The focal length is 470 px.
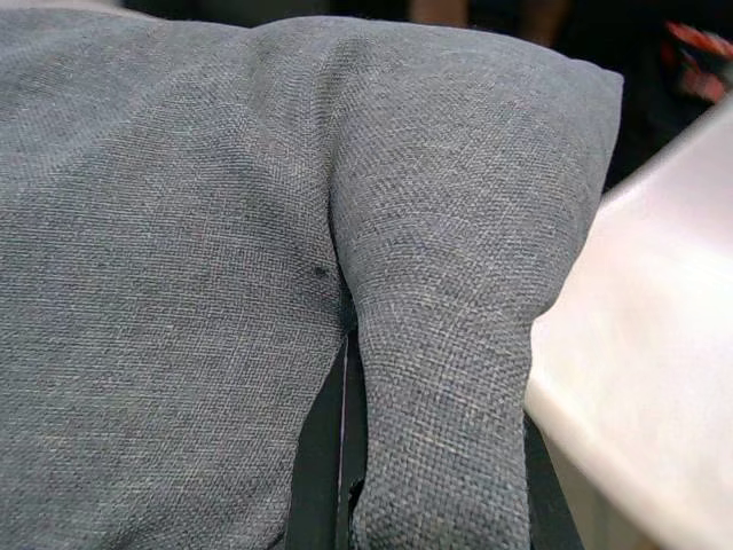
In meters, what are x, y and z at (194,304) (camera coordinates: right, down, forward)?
(-0.039, 0.008, 0.104)

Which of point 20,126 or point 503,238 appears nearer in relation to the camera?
point 503,238

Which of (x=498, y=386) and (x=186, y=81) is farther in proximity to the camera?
(x=186, y=81)

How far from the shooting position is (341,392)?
74 millimetres

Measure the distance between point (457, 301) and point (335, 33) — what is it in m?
0.101

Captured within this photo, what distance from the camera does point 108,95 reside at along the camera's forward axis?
13.4cm

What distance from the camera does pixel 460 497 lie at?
5.9 centimetres

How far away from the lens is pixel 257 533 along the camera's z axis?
9.0cm

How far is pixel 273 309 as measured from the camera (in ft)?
0.354

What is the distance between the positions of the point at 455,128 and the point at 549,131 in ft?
0.076

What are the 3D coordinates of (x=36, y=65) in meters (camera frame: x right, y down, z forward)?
(-0.101, -0.062, 0.141)

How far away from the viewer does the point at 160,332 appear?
10.0 centimetres

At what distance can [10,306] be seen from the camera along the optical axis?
9.9 cm

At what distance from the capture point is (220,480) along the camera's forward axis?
3.54 inches

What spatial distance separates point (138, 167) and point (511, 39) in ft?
0.363

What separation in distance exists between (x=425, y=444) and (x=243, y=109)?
97mm

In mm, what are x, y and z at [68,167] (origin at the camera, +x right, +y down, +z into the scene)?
(-71, -24, 110)

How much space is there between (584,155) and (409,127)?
0.044 meters

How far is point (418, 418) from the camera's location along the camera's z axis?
0.064 metres

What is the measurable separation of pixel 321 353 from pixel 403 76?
71 mm

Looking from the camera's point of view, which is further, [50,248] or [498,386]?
[50,248]
